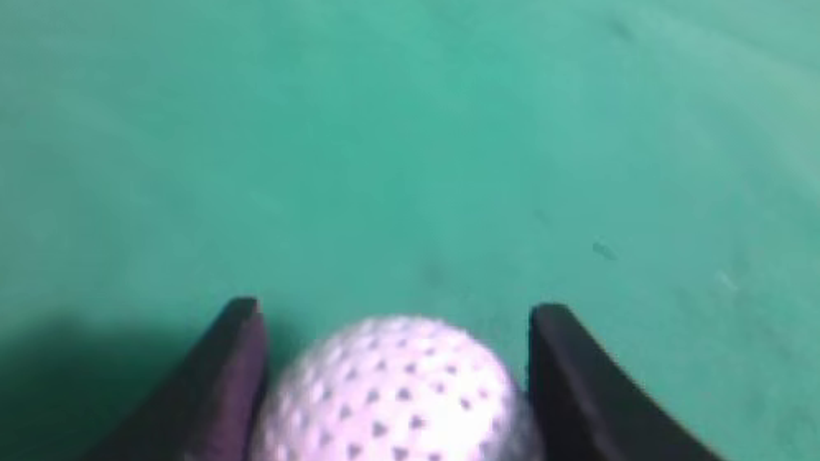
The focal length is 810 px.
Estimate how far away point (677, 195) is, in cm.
20.3
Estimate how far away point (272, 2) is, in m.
0.20
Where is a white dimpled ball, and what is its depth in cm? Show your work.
Position in the image: (397, 442)
Edges: (256, 433), (537, 433)
Apparent size = 537 − 256 = 281 px
True size ≈ 3.4 cm
Depth = focal length × true size / apparent size = 810 × 3.4 / 281 = 9.8 cm
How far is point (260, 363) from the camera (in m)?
0.10
